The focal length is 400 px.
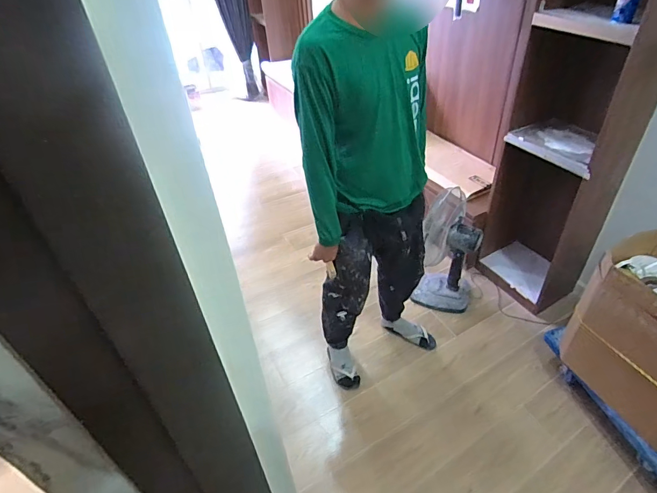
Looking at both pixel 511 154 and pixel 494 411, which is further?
pixel 511 154

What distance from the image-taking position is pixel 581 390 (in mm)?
1568

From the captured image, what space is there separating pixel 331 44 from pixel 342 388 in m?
1.363

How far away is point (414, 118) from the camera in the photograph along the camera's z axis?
3.834 feet

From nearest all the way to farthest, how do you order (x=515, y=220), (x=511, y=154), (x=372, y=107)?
(x=372, y=107) < (x=511, y=154) < (x=515, y=220)

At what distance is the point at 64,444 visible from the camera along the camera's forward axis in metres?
0.351

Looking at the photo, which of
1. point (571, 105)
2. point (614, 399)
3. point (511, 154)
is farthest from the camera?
point (511, 154)

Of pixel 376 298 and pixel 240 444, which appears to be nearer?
pixel 240 444

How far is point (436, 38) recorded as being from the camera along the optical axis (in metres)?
2.316

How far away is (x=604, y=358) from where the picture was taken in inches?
54.63

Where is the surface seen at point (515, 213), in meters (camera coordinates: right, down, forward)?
(0.956, -0.166, 1.895)

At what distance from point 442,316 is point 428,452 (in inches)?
29.10

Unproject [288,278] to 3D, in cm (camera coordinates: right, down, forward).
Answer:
(-22.6, 19.6, 250.6)

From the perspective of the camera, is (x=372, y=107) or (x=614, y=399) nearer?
(x=372, y=107)

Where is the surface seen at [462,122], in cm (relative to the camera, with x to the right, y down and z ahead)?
(83.0, -75.5, 230.9)

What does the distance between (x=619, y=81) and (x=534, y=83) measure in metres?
0.432

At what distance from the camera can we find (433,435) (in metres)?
1.529

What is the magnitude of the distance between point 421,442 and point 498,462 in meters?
0.286

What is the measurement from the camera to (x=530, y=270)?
1974mm

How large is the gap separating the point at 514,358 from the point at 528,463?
0.425 meters

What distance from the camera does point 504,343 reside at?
1.940 meters

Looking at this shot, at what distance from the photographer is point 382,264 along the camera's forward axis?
66.83 inches

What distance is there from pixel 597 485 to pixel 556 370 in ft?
1.608
